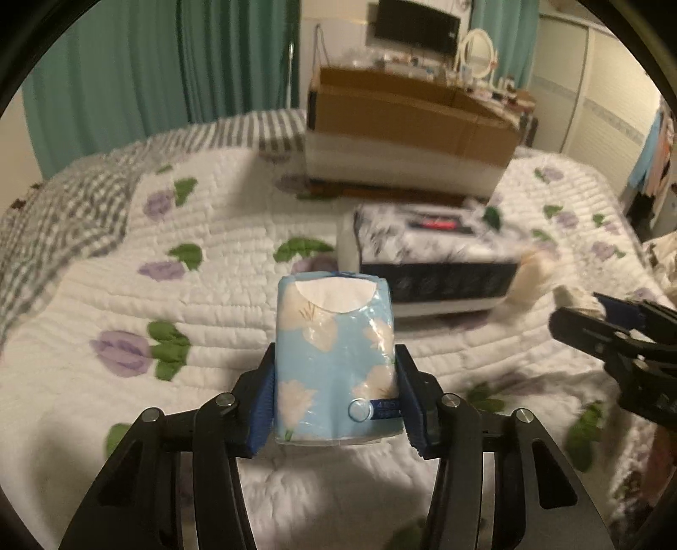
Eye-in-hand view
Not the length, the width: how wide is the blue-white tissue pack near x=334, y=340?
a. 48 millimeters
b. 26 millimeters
a. 48 millimeters
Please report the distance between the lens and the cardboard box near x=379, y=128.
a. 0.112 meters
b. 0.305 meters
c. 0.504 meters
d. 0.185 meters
d. 0.185 meters
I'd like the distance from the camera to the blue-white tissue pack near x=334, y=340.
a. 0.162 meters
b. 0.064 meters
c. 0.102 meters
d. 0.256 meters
c. 0.102 meters
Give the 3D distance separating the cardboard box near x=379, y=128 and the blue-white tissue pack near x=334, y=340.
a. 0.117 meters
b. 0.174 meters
b. 0.174 meters
